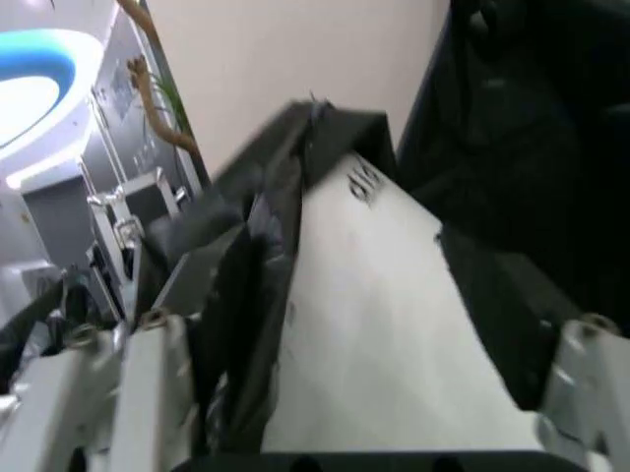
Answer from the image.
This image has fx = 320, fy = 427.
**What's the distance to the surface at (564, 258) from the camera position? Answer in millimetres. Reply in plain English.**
Looking through the camera, the surface at (564, 258) is about 296 mm away.

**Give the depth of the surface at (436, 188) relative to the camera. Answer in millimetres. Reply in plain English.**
The distance between the lens and the surface at (436, 188) is 360 mm.

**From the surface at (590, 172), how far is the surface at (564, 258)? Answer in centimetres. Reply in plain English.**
The distance separating the surface at (590, 172) and the surface at (564, 258) is roughly 6.2 cm.

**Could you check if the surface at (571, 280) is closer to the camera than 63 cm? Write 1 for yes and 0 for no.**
1

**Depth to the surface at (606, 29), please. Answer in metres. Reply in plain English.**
From where the picture was taken, the surface at (606, 29) is about 0.229 m away.

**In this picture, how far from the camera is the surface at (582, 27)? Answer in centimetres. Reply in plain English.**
The camera sees the surface at (582, 27) at a depth of 24.3 cm.

